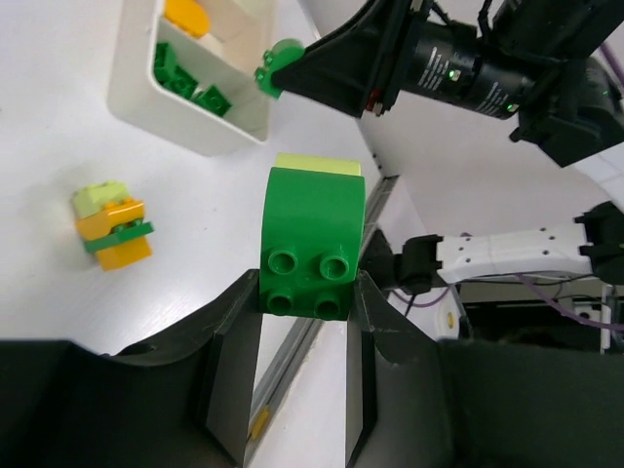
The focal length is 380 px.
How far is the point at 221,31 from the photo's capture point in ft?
1.577

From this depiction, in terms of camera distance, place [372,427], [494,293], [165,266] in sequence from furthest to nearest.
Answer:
[494,293] > [165,266] > [372,427]

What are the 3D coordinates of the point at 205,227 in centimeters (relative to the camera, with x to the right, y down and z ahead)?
(-12.3, -1.1, 44.1)

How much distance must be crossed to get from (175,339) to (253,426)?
1.399 feet

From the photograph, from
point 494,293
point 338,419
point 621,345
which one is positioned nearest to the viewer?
point 338,419

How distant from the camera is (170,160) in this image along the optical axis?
41.6cm

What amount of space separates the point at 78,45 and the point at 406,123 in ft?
1.990

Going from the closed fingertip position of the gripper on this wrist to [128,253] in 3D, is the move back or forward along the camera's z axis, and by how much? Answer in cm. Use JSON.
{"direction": "forward", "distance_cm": 16.6}

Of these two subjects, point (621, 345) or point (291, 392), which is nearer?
point (291, 392)

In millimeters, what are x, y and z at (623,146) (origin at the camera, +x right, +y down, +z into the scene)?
(268, -78, 326)

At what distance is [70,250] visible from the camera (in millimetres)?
325

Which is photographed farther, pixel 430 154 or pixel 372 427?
pixel 430 154

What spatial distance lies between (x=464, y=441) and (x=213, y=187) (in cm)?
45.4

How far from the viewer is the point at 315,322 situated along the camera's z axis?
57.1 cm

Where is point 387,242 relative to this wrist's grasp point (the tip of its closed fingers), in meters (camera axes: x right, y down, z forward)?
(0.157, -0.007, 0.620)

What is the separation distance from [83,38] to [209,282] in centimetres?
27.1

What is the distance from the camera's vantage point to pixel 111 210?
297 mm

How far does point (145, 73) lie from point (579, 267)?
536 mm

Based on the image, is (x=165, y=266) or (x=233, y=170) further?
(x=233, y=170)

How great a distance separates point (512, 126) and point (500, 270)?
0.326 m

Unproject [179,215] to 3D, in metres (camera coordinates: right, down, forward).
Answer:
(-0.144, -0.023, 0.416)

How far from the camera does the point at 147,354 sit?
6.9cm

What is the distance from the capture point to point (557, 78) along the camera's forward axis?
292 mm

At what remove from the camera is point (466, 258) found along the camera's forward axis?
56.7cm

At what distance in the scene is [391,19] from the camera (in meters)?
0.268

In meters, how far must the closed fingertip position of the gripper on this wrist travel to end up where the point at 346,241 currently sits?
0.035

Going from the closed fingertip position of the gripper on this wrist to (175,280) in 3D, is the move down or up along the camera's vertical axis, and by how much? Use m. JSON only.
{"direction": "down", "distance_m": 0.028}
